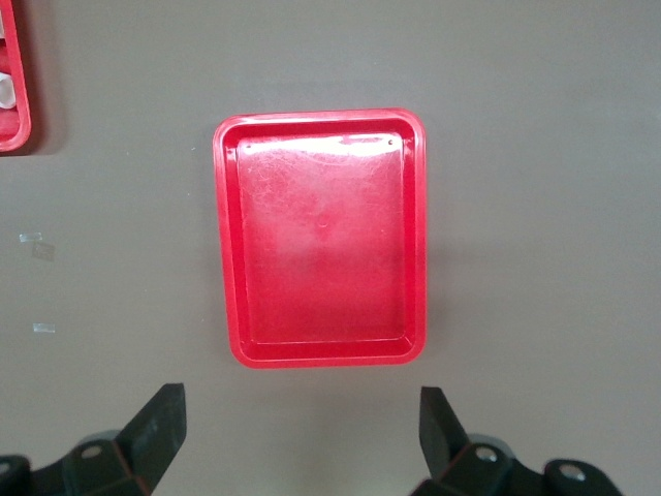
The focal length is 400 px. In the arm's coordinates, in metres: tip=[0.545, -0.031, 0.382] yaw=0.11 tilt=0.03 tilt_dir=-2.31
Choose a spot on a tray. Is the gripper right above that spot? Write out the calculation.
Tray: at (322, 238)
Spot straight below the gripper: (328, 255)
Gap right in the image ≈ -0.007 m
Gap up in the image ≈ 0.024 m
Image right, in the arm's axes = (cos(yaw), sin(yaw)) = (cos(0.11), sin(0.11)) = (0.994, 0.110)
Image up, in the arm's axes = (-sin(yaw), cos(yaw)) = (-0.110, 0.994)
Move = gap right × image right + gap up × image up = -0.007 × (0.994, 0.110) + 0.024 × (-0.110, 0.994) = (-0.010, 0.023) m
Goal = tip + move = (0.545, -0.031) + (-0.010, 0.023) = (0.535, -0.008) m
Length of the move = √((-0.010)² + 0.023²) = 0.025 m
Lined up (within 0.02 m)? 0.025 ≥ 0.02, so no
